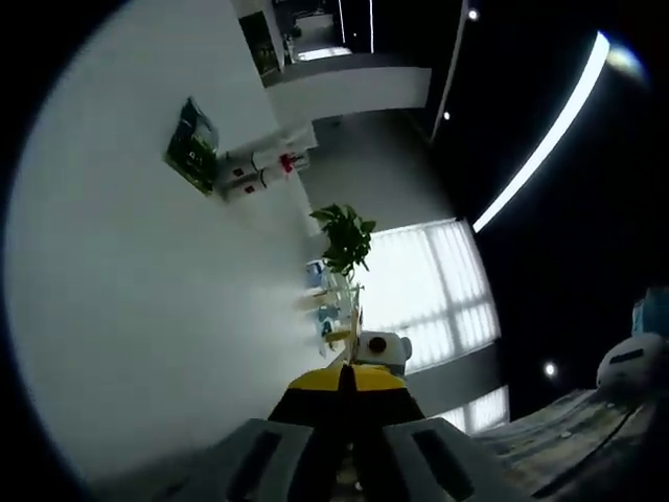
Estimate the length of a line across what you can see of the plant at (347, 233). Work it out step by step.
Actual size ≈ 33.0 cm
Edge pixels: (339, 206), (356, 264)
Size in the image = √((356 − 339)² + (264 − 206)²) = 60 px
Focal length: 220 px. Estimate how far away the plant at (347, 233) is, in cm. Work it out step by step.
Depth = focal length × actual size ÷ size in the image = 220 × 33.0 ÷ 60 = 121.0 cm
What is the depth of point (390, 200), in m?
2.75
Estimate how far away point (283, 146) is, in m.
0.32
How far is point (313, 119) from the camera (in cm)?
241.9
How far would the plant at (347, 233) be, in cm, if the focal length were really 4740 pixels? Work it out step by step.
Depth = focal length × actual size ÷ size in the image = 4740 × 33.0 ÷ 60 = 2607.0 cm
